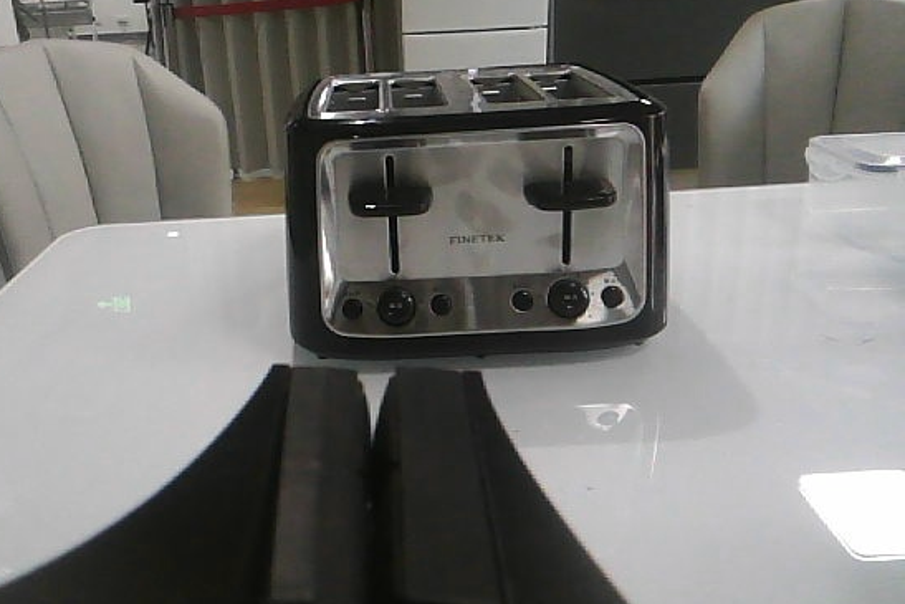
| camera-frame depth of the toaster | 52.9 cm |
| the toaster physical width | 24.7 cm |
